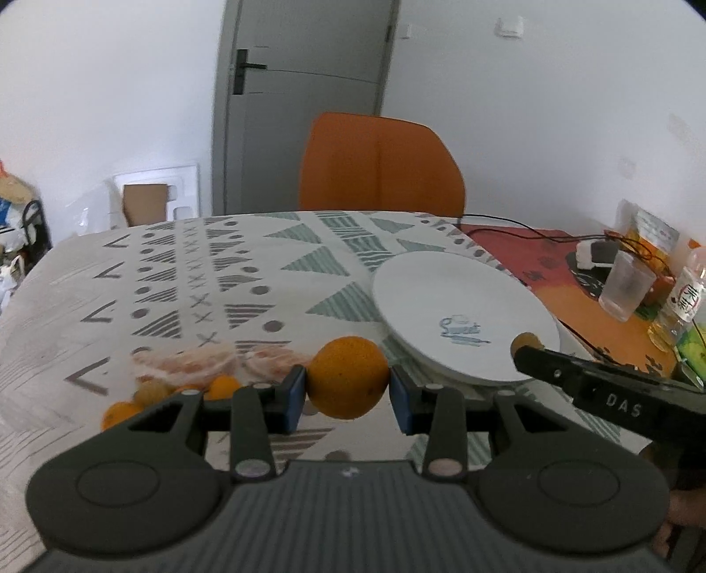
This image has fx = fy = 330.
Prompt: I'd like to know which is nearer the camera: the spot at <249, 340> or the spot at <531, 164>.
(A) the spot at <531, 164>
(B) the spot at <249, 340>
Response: B

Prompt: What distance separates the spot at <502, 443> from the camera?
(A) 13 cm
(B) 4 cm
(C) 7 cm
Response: C

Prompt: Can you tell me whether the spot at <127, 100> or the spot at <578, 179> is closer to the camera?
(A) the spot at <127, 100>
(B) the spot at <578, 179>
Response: B

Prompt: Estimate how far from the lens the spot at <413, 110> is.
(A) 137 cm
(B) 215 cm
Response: A

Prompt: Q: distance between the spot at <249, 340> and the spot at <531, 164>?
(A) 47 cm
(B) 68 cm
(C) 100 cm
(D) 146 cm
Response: C

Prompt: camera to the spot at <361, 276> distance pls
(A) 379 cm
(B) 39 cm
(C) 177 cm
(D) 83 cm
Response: B

